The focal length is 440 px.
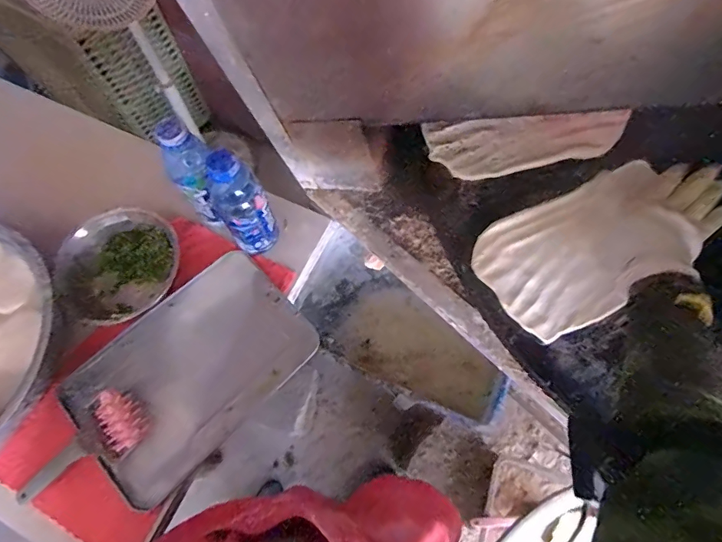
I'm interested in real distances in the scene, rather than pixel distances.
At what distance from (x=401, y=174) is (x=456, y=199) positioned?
0.101 meters

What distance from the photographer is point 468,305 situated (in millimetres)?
582

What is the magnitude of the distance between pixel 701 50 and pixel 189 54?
1.482 metres

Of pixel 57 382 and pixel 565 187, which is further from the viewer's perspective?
pixel 57 382

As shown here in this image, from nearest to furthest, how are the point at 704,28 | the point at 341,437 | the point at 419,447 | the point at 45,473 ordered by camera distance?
the point at 704,28 → the point at 45,473 → the point at 419,447 → the point at 341,437

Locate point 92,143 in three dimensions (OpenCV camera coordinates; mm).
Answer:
(-840, -399, 1350)

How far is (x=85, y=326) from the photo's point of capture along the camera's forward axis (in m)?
0.658

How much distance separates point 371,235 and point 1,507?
65.7cm

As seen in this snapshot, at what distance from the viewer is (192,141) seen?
0.576 metres

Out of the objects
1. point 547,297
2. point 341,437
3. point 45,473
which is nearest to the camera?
point 547,297

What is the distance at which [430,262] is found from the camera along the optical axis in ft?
1.989

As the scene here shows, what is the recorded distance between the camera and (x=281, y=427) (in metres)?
1.152

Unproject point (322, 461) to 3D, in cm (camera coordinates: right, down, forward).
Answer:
(-11.2, 55.1, 126.8)

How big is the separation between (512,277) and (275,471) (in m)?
1.047

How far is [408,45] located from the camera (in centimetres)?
37.7

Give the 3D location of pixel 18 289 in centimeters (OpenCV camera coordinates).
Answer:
(-48.4, 2.6, 60.8)

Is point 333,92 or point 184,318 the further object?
point 184,318

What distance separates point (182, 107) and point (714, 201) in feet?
4.205

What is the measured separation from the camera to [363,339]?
3.076ft

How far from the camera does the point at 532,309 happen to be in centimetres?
50.1

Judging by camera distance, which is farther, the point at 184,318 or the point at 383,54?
the point at 184,318

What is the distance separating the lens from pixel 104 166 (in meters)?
1.397

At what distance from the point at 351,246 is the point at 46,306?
1.949ft
